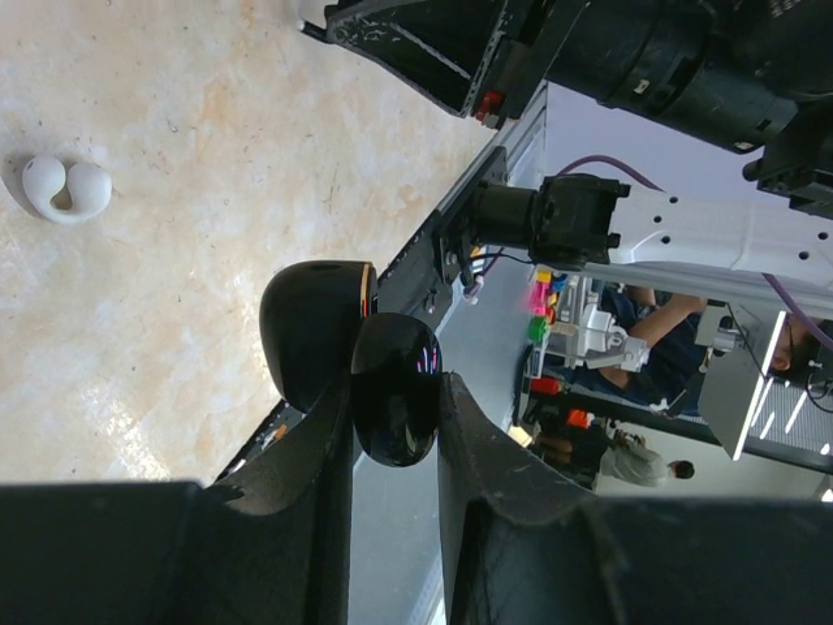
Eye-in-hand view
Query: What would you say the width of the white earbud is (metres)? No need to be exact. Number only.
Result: 0.02
